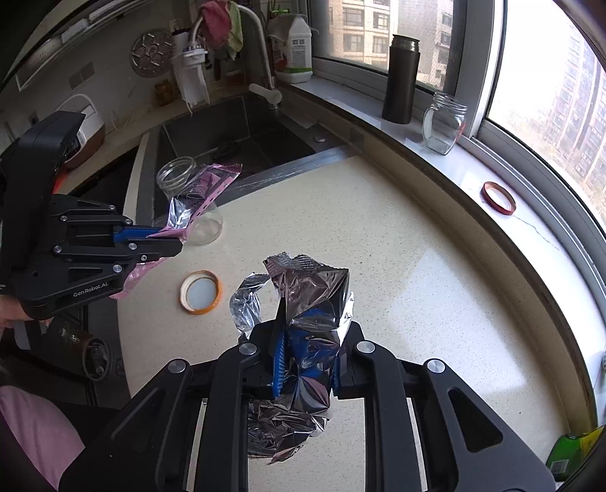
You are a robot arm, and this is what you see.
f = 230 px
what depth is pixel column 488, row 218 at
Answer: It's roughly 227 mm from the lens.
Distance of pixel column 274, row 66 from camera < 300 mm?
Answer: No.
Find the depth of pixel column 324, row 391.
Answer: Its depth is about 79 mm.
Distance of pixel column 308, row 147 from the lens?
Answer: Its depth is about 445 mm.
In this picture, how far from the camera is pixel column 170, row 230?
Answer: Maybe 171 mm.
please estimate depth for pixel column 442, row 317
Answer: That's 223 mm.
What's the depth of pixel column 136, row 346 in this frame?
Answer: I'd say 216 mm.
